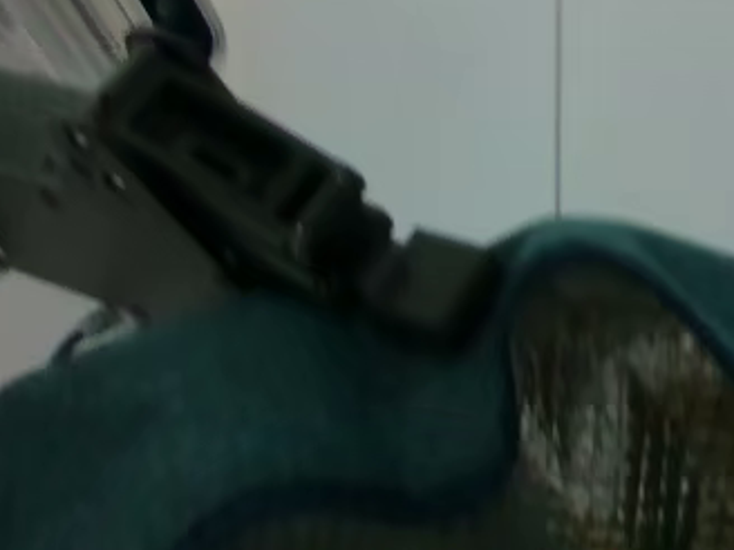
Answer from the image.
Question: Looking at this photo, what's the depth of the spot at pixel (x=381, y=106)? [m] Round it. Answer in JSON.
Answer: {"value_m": 0.81}

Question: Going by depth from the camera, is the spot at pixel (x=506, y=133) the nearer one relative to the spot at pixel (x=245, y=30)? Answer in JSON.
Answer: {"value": true}

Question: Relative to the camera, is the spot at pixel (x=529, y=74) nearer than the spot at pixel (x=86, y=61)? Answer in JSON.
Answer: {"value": false}

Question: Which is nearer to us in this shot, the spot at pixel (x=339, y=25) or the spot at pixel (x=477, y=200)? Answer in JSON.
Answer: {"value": "spot at pixel (x=477, y=200)"}

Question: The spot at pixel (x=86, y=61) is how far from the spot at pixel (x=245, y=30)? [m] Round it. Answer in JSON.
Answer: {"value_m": 0.65}

